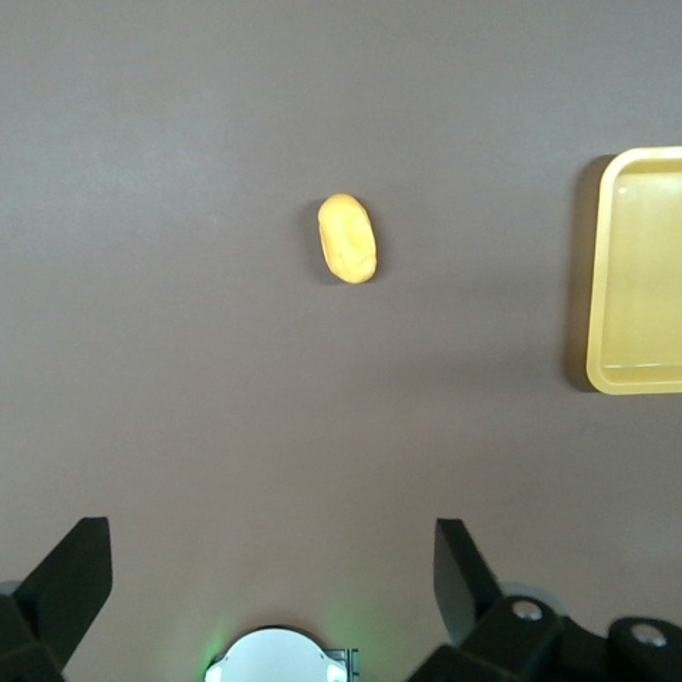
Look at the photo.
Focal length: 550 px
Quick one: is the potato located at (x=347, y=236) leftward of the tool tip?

No.

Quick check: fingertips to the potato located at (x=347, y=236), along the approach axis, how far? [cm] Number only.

38.8

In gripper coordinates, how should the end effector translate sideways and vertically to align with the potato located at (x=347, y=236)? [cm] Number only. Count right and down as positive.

[4.8, -13.7]

